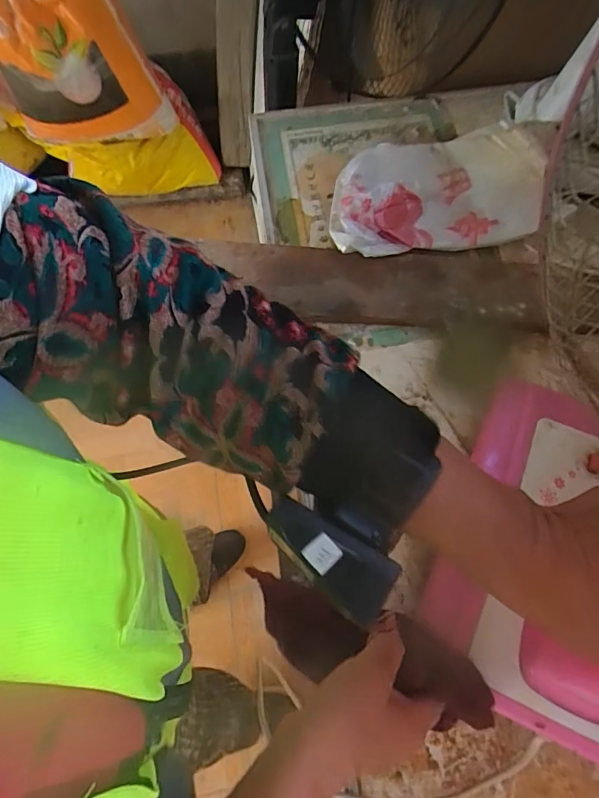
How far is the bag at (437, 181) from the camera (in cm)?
54.9
